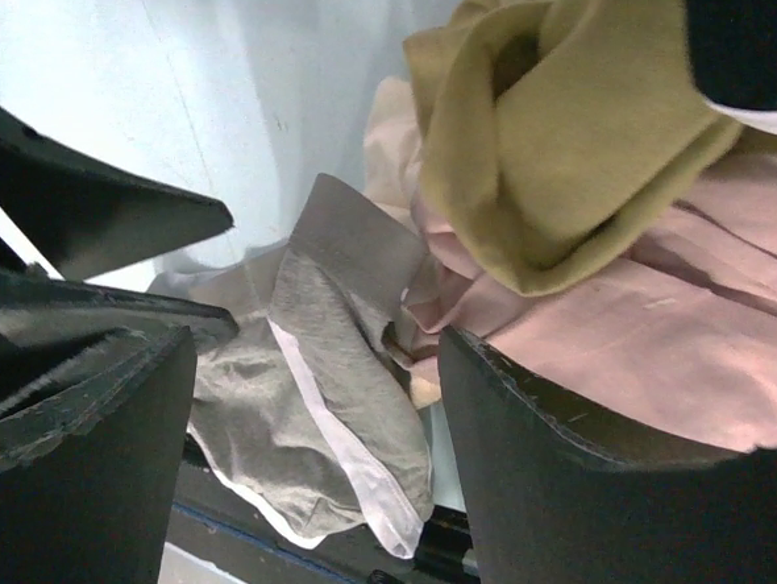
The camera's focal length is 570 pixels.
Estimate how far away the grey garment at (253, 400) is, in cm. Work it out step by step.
True span ≈ 18.2 cm
Edges: (215, 272), (293, 532)
Apparent span = √((293 - 215)² + (532 - 272)²) = 271 px
Distance = focal length × true span / apparent span = 570 × 18.2 / 271 = 38.3 cm
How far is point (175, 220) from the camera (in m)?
0.230
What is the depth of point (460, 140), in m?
0.162
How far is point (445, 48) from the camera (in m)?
0.208
